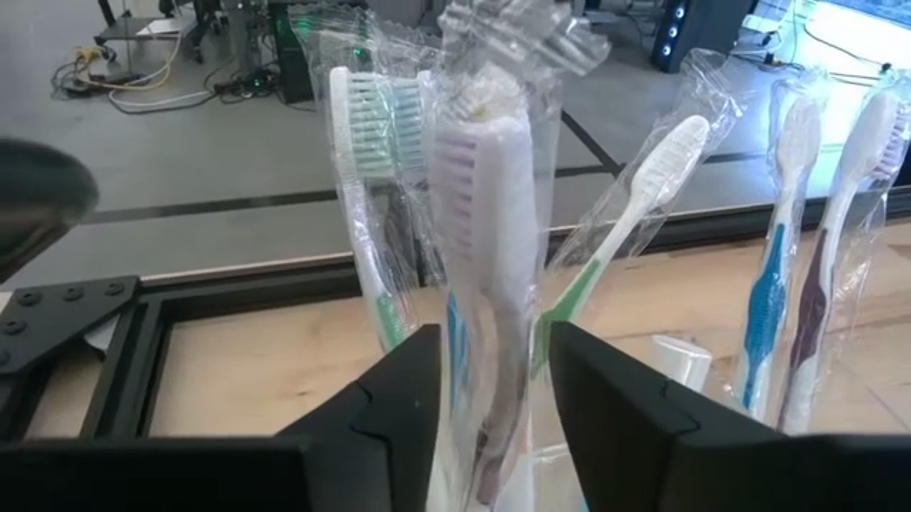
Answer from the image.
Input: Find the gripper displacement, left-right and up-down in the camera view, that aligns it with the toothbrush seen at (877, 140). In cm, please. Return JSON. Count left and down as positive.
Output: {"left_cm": -14, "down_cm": -4}
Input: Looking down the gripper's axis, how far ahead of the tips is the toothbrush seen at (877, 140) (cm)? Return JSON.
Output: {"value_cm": 8}
